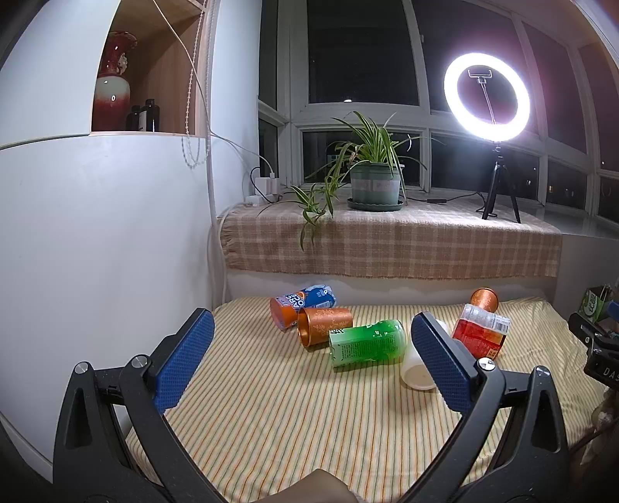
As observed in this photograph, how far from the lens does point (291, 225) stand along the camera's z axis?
0.508 m

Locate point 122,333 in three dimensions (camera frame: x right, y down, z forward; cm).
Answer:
(-30.3, 14.3, 27.6)

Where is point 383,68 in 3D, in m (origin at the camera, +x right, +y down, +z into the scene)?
(0.381, -0.920, 0.950)

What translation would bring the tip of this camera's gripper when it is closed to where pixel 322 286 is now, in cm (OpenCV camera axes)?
(2.5, 4.9, 34.5)

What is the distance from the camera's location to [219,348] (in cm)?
38.2

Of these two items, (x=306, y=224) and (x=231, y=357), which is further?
(x=306, y=224)

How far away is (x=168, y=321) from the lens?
39.4 cm

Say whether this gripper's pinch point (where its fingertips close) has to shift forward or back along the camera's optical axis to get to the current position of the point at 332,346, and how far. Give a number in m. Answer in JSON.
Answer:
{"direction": "forward", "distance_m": 0.195}

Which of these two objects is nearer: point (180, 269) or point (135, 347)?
point (135, 347)

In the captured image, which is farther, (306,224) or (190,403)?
(306,224)

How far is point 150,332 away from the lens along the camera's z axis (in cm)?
34.1

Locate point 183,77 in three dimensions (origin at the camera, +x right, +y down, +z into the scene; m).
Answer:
(-0.316, -0.418, 0.420)

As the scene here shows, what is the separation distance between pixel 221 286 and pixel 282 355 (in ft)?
0.908

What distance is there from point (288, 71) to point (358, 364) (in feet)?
4.233

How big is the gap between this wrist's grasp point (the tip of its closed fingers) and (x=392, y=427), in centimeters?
24.1

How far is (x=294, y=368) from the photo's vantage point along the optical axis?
34.1 cm

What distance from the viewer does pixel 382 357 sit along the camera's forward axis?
328 millimetres

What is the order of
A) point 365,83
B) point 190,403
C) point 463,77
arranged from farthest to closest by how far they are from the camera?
1. point 365,83
2. point 463,77
3. point 190,403

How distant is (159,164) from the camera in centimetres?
35.2

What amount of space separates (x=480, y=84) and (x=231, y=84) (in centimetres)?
68.6

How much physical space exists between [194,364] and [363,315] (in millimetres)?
444

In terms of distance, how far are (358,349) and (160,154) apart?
47.2cm

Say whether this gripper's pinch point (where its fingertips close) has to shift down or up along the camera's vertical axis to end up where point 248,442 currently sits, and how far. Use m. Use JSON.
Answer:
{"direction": "down", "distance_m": 0.206}

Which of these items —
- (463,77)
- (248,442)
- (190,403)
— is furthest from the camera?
(463,77)

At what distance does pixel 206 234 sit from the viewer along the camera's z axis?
0.523 meters

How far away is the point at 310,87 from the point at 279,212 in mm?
903

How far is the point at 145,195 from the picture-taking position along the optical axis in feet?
1.085
